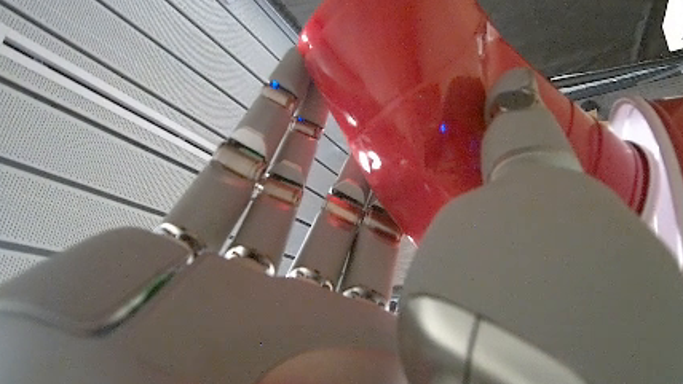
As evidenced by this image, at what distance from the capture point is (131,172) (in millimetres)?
911

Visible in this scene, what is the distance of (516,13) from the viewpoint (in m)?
0.829

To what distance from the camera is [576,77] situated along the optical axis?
3.301 feet

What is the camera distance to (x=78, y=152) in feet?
2.739

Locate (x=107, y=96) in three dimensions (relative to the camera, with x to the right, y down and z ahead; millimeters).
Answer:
(-570, -216, 873)

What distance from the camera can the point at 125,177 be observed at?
0.903 m

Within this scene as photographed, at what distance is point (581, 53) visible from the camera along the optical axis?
923 millimetres

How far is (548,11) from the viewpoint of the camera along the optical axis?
0.819m

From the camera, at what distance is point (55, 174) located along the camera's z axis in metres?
0.812

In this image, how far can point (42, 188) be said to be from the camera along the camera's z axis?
0.799 metres

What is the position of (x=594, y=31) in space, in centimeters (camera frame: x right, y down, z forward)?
(61.7, -36.3, 85.5)
